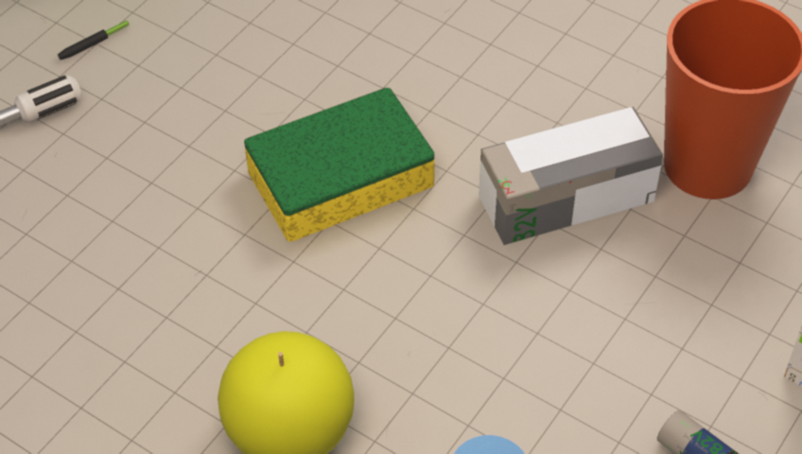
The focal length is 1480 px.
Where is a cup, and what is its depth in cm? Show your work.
Location: (719, 118)
Edge pixels: (665, 97), (786, 101)
Size in pixels = sqrt((786 - 665)**2 + (101 - 97)**2) = 121 px
Real size ~ 7.0 cm
Depth = focal length * real size / size in pixels = 1480 * 7.0 / 121 = 85.6 cm
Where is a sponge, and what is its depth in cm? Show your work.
Location: (339, 163)
Edge pixels: (260, 193), (419, 131)
Size in pixels = sqrt((419 - 260)**2 + (193 - 131)**2) = 171 px
Real size ~ 10.5 cm
Depth = focal length * real size / size in pixels = 1480 * 10.5 / 171 = 90.9 cm
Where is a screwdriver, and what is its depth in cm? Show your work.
Location: (43, 100)
Edge pixels: (32, 88), (44, 117)
Size in pixels = sqrt((44 - 32)**2 + (117 - 88)**2) = 31 px
Real size ~ 2.0 cm
Depth = focal length * real size / size in pixels = 1480 * 2.0 / 31 = 95.5 cm
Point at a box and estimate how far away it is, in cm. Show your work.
Location: (568, 175)
Edge pixels: (481, 200), (659, 149)
Size in pixels = sqrt((659 - 481)**2 + (200 - 149)**2) = 185 px
Real size ~ 11.3 cm
Depth = focal length * real size / size in pixels = 1480 * 11.3 / 185 = 90.4 cm
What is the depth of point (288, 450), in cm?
77.0
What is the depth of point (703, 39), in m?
0.900
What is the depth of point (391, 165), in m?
0.903
